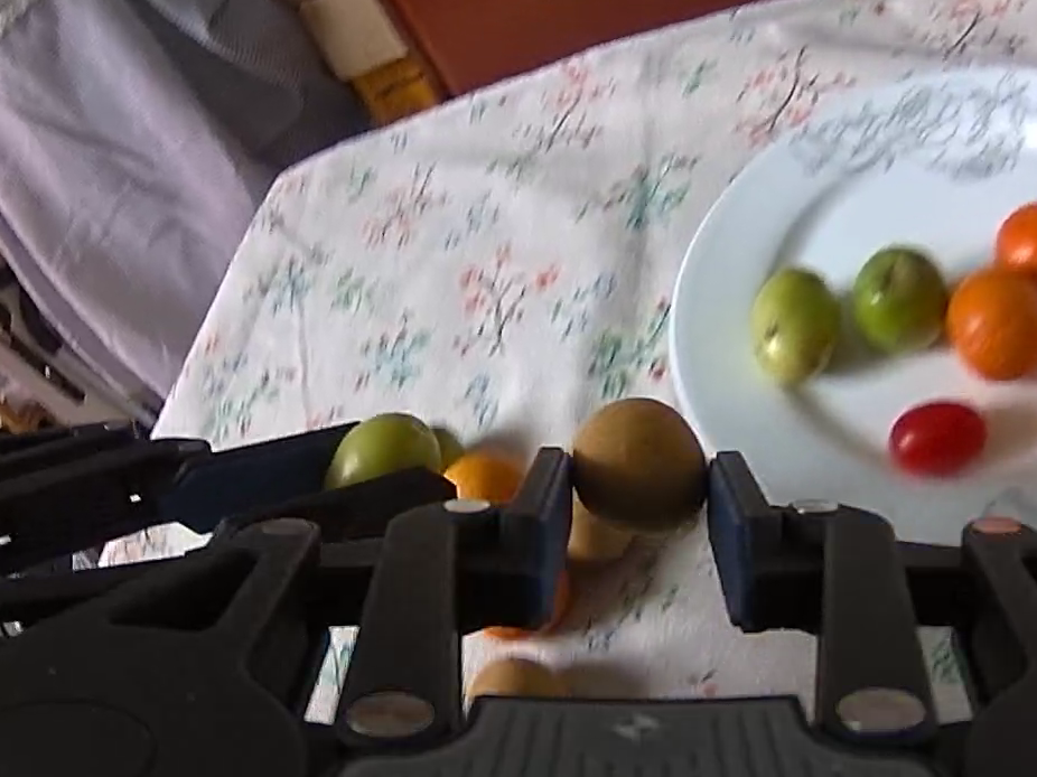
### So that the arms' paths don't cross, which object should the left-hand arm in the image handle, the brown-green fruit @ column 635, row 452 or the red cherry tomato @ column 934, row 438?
the brown-green fruit

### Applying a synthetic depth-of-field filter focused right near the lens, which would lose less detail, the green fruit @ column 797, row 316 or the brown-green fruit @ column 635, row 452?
the brown-green fruit

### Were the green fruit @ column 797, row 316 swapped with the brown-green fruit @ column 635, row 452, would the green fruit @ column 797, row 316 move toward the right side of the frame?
no

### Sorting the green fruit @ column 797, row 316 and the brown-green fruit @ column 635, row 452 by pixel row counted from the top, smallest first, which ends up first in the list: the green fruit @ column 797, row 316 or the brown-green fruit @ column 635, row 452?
the green fruit

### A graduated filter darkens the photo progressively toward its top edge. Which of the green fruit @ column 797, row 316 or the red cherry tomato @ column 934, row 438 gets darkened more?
the green fruit

